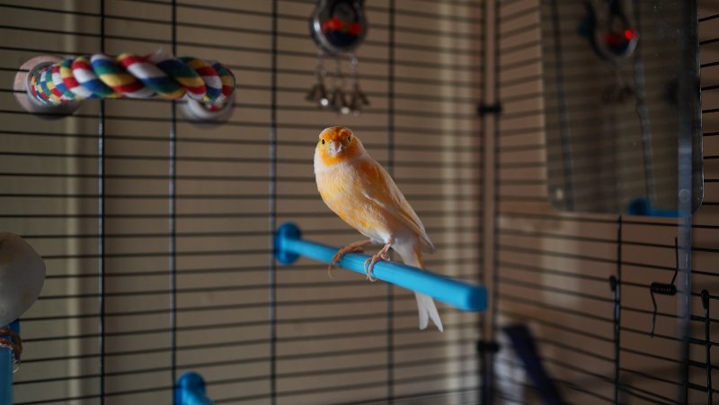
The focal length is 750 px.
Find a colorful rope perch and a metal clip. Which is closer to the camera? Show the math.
Colorful rope perch: pixel (125, 80), depth ≈ 41.5 cm
Metal clip: pixel (664, 288), depth ≈ 50.3 cm
Compare the depths: 41.5 < 50.3
Answer: colorful rope perch
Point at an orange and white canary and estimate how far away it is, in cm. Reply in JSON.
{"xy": [370, 206], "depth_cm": 44.1}
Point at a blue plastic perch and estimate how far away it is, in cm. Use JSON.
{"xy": [382, 270], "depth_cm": 43.8}
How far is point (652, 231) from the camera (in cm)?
56.5
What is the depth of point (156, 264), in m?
0.646
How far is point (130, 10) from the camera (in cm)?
61.4
